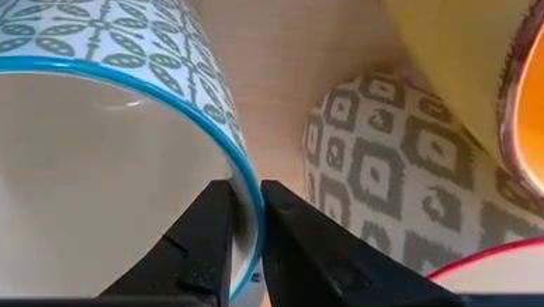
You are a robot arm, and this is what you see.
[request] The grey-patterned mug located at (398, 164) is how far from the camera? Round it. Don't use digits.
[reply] Fifteen centimetres.
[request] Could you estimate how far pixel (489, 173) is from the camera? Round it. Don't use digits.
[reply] Fourteen centimetres.
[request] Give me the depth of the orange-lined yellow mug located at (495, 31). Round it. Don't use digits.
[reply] Nine centimetres.
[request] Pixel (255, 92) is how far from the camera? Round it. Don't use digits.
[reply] Twenty-one centimetres.
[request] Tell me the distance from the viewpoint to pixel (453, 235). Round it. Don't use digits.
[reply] Thirteen centimetres.
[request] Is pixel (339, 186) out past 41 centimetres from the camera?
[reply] No.
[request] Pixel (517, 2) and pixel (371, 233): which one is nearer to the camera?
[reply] Pixel (517, 2).
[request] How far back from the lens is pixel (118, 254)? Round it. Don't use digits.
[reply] Thirteen centimetres.
